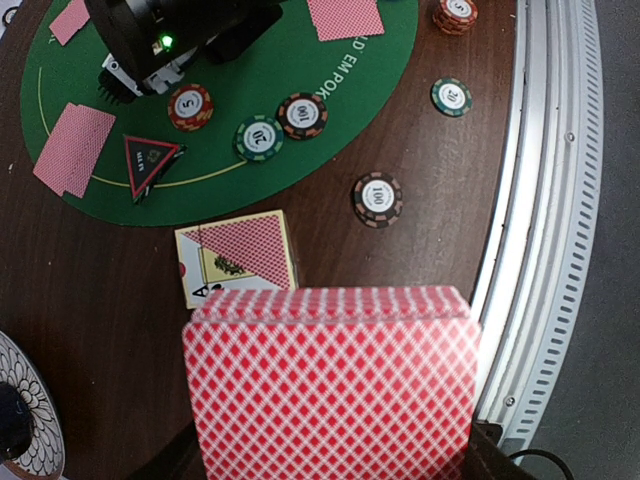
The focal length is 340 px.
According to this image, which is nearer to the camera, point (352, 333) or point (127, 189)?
point (352, 333)

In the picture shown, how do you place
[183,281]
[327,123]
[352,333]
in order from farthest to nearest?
1. [327,123]
2. [183,281]
3. [352,333]

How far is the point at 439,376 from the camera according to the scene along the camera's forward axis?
0.06 m

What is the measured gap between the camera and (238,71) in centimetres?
27.2

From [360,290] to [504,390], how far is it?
11.10 inches

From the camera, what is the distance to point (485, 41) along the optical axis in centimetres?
27.9

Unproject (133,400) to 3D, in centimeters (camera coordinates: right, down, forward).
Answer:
(-19.2, 14.8, 27.1)

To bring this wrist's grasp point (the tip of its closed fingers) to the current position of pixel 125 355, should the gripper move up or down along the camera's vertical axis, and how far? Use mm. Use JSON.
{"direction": "down", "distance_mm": 48}

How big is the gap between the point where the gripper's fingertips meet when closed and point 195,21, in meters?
0.16

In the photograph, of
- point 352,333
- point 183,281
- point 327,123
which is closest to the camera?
point 352,333

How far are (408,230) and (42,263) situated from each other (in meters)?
0.37

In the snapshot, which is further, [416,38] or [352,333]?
[416,38]

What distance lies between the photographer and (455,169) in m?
0.28

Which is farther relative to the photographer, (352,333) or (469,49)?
(469,49)

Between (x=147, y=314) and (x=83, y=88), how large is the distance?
0.834ft

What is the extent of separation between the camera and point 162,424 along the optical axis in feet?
0.89

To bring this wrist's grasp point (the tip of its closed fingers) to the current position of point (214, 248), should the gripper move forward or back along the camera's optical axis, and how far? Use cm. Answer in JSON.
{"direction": "forward", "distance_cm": 16.0}

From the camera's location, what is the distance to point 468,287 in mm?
278

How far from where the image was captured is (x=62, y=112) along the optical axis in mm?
268

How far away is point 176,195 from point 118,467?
0.31m

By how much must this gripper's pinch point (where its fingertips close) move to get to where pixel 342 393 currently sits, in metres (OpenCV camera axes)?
(0.002, -0.024, -0.029)

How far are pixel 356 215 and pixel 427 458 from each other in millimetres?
224

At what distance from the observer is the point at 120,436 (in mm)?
270

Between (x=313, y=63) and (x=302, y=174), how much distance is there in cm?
10.7

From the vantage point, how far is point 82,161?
268 mm

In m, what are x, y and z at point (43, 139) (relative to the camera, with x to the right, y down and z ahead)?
(-0.317, -0.123, 0.267)

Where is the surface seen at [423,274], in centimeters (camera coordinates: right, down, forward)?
(8.0, 2.1, 27.7)
